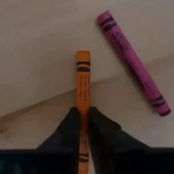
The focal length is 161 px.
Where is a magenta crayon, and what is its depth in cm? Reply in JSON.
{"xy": [134, 62], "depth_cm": 9.6}
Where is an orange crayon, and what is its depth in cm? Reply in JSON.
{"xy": [82, 80], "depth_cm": 9.5}
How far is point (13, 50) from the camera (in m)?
0.095
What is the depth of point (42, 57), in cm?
9.6
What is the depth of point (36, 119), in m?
0.103
